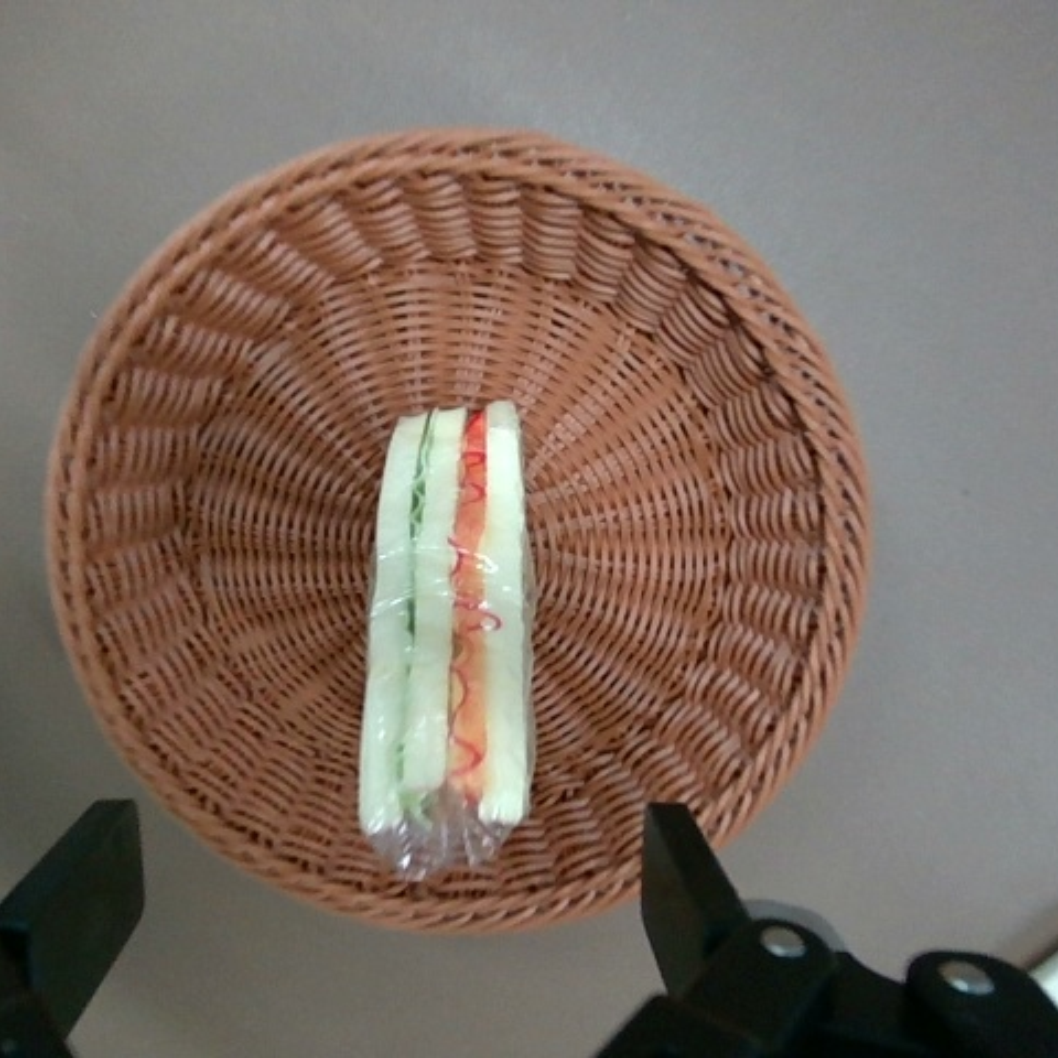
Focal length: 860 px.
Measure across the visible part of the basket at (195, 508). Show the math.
Actual span ~ 28.7 cm
Edge pixels: (109, 731), (807, 327)
Apparent span = sqrt((807 - 109)**2 + (731 - 327)**2) = 806 px
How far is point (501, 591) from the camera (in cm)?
27.6
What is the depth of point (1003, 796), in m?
0.368
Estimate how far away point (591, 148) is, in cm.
32.0
